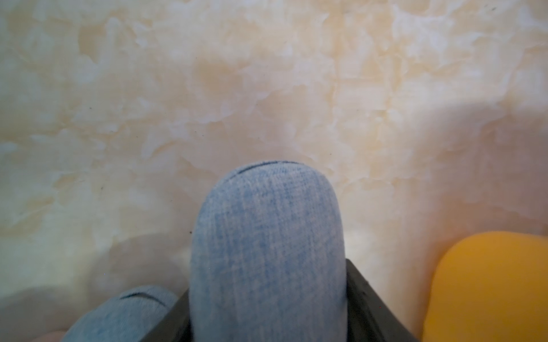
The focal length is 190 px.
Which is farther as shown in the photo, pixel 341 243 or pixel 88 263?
pixel 88 263

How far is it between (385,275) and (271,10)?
0.172 meters

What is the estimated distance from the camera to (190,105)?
0.113 m

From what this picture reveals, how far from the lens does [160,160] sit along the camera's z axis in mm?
112

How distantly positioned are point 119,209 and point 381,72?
0.582 feet

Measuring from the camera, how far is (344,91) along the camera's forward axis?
0.396 feet

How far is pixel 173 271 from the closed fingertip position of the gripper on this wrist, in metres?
0.064

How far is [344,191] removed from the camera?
121 mm

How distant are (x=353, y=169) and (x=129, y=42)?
0.151m

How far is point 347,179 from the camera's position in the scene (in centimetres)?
12.1

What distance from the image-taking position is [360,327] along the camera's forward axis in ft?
0.231

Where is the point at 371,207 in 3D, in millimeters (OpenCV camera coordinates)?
(62, 25, 123)

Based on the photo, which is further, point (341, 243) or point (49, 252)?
point (49, 252)

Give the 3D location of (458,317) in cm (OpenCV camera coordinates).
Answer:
(9.5, 7.4, 9.9)

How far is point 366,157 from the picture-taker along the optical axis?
0.122 m

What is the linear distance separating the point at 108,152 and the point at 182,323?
9.8cm

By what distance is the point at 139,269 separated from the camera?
0.112 m

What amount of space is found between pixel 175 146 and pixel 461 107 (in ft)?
0.609

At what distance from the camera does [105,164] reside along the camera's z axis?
0.110 meters

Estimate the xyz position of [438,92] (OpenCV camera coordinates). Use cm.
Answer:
(10.8, -4.6, 12.6)

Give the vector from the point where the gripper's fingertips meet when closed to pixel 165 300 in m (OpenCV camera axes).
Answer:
(-0.055, 0.013, 0.001)

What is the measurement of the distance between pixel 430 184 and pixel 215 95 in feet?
0.484

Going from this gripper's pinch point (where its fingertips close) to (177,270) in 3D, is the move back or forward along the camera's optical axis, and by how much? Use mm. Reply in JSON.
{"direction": "forward", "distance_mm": 18}

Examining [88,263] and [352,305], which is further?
[88,263]

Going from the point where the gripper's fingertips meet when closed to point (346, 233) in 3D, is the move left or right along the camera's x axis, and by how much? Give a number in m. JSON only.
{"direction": "right", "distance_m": 0.045}
